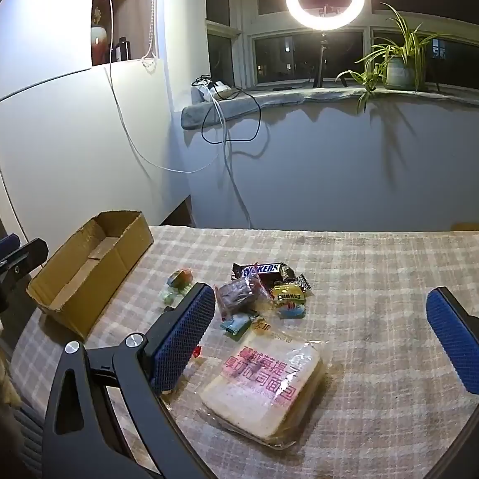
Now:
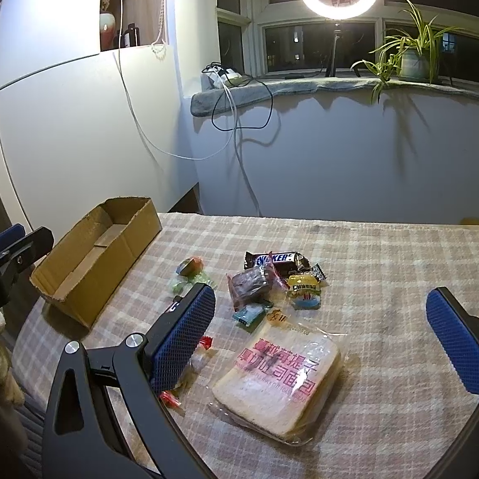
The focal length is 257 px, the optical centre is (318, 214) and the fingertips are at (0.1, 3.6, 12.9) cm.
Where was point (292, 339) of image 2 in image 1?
[275, 347]
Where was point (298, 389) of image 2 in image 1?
[280, 394]
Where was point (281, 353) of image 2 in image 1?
[264, 360]
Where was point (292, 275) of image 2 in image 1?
[277, 285]
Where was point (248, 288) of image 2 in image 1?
[234, 298]
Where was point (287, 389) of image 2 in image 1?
[270, 394]
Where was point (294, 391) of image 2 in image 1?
[276, 396]
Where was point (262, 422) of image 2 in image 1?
[247, 426]
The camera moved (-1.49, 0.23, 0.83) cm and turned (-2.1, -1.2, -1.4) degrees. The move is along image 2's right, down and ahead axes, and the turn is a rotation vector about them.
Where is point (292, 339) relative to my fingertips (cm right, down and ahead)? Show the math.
Match in image 1: (275, 347)
Lens distortion: too large to triangulate
Depth by eye ≈ 20.4 cm
Right of the camera ≈ -2.3 cm
Down from the camera ≈ 10.9 cm
Offset = (right, down, depth) − fingertips = (-2.3, 10.9, 20.4) − (0.1, 3.6, 12.9) = (-2.4, 7.3, 7.5) cm
Between the fingers? no
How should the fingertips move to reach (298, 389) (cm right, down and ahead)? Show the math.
Match in image 1: (280, 394)
Lens distortion: too large to triangulate
Depth by eye ≈ 16.2 cm
Right of the camera ≈ -1.5 cm
Down from the camera ≈ 13.4 cm
Offset = (right, down, depth) − fingertips = (-1.5, 13.4, 16.2) − (0.1, 3.6, 12.9) = (-1.6, 9.8, 3.3) cm
Between the fingers? no
